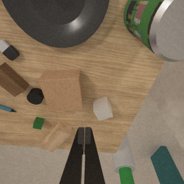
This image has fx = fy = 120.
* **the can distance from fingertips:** 12.3 centimeters
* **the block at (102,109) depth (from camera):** 28.1 centimeters
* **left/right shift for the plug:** 14.1 centimeters left
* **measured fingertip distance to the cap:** 18.0 centimeters
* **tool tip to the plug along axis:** 13.5 centimeters
